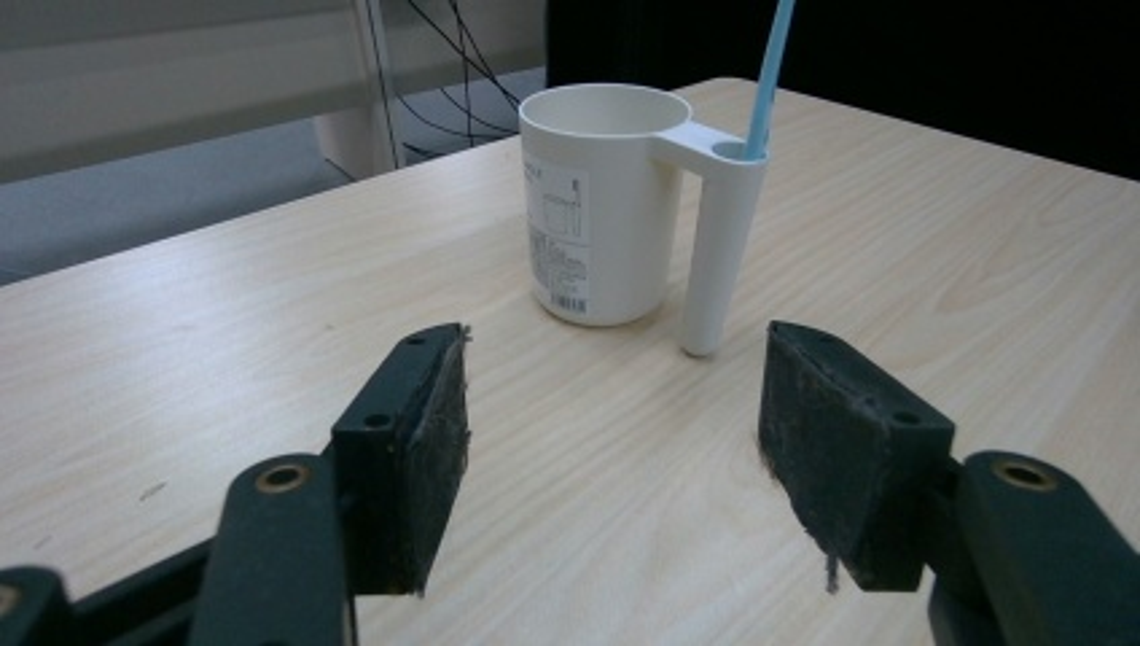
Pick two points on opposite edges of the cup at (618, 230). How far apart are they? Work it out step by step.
True size ≈ 11.7 cm
Opposite edges: (594, 325), (655, 91)
Size in pixels = √((655 - 594)² + (325 - 91)²) = 242 px
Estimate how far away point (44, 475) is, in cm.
21.5
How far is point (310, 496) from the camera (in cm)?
6.3
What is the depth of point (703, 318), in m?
0.256
